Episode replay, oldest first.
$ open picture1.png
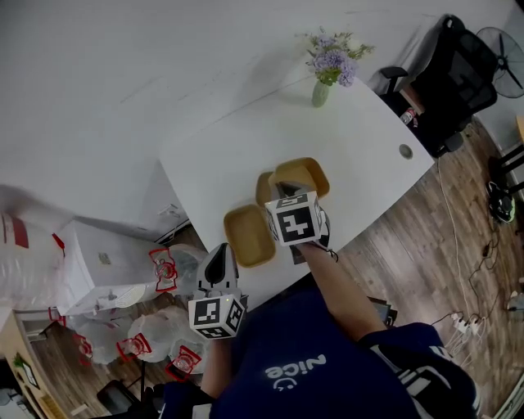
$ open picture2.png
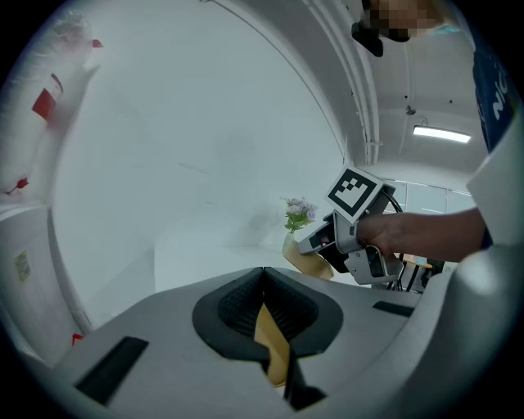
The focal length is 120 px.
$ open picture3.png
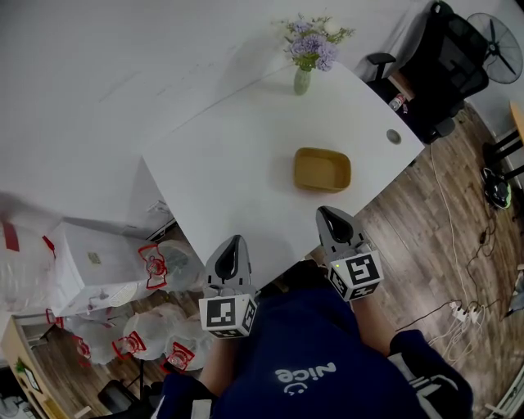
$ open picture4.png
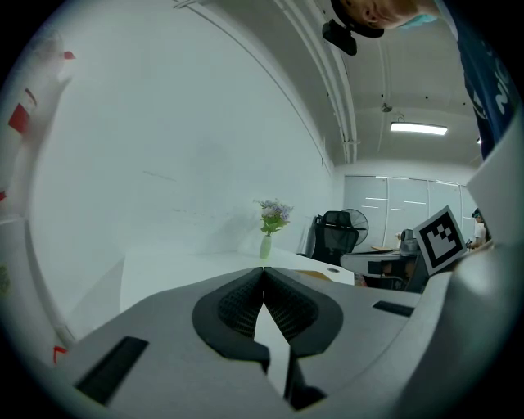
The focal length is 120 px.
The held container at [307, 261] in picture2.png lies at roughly twenty-three centimetres from the camera.
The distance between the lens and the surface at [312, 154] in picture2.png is one hundred three centimetres.
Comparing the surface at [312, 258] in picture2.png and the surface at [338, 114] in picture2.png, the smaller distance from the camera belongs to the surface at [312, 258] in picture2.png.
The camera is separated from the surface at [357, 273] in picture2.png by fourteen centimetres.
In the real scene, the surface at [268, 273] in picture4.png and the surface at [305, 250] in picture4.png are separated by one hundred eighty-four centimetres, point to point.
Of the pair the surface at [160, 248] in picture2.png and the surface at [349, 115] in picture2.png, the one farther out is the surface at [349, 115] in picture2.png.
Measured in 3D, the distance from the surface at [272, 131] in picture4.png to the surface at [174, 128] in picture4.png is seventy centimetres.
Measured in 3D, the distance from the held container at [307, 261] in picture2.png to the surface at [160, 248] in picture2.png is forty-seven centimetres.
